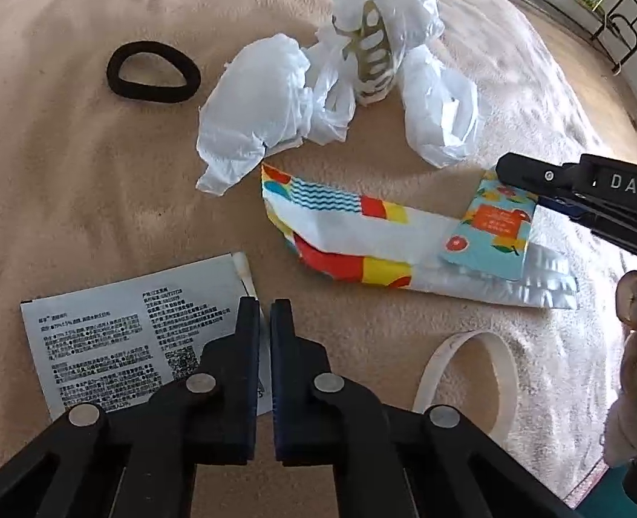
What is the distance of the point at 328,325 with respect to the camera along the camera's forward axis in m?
0.137

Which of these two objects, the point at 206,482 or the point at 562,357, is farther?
the point at 562,357

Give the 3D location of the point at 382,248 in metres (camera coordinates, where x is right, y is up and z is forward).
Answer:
(0.025, 0.004, 0.145)

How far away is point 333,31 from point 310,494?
17.8cm

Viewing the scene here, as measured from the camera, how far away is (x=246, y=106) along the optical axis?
0.111 m

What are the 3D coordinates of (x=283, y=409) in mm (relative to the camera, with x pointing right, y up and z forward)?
(-7, -33, 78)

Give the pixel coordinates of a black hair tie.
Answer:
(151, 72)

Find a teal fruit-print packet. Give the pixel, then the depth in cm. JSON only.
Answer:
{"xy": [495, 227], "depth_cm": 16.8}

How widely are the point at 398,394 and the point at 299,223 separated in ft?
0.256

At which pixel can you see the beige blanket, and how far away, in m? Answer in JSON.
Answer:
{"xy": [17, 171], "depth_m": 0.105}

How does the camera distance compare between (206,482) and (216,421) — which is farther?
(206,482)

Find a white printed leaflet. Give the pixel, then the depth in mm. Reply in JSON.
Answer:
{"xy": [133, 335], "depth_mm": 109}

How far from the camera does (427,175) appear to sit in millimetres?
182

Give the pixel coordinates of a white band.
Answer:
[470,366]

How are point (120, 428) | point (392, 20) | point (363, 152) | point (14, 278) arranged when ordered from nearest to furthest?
1. point (120, 428)
2. point (14, 278)
3. point (392, 20)
4. point (363, 152)

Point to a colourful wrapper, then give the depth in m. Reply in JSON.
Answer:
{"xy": [356, 232], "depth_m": 0.144}

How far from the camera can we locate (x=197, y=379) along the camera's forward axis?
8.1cm

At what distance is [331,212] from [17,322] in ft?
0.404

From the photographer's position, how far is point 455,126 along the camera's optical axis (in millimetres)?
184

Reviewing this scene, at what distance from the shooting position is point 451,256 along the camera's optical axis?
0.516 feet

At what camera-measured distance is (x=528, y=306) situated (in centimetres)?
17.9

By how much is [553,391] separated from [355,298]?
0.146 m

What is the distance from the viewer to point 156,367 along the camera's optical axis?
0.109m
